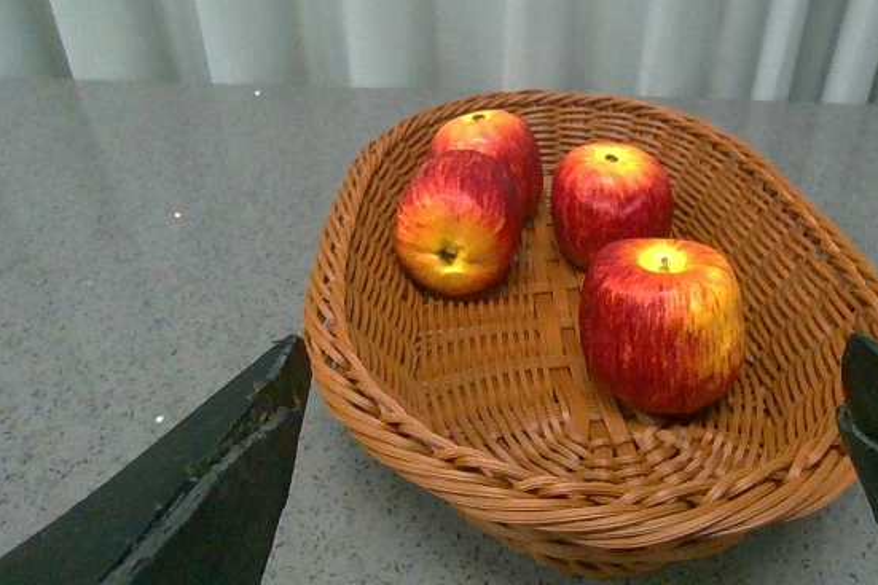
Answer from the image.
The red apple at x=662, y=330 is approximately 65 mm in width.
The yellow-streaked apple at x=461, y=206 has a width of 63 mm.
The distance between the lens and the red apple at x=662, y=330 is 237 mm.
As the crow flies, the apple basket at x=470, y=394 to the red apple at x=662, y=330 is 92 mm.
